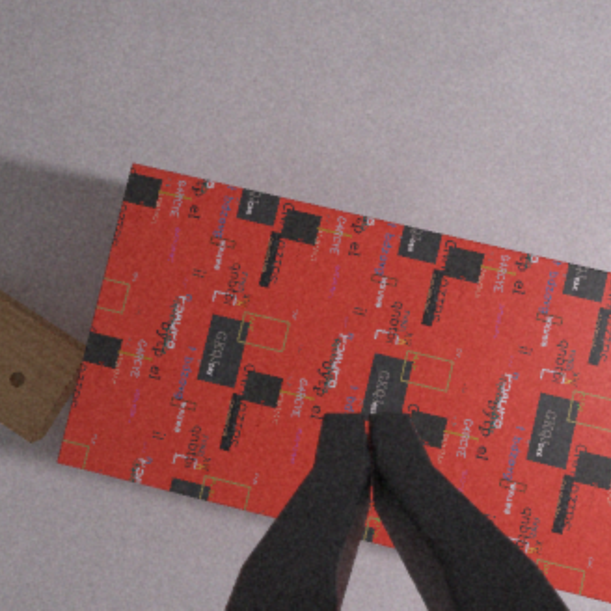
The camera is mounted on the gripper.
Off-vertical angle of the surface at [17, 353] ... 90 deg
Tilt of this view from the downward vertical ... 2 deg
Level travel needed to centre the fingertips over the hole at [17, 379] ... 14.4 cm
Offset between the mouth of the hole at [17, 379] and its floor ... 0.5 cm
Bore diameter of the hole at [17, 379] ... 0.7 cm
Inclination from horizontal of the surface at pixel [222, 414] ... 0 deg
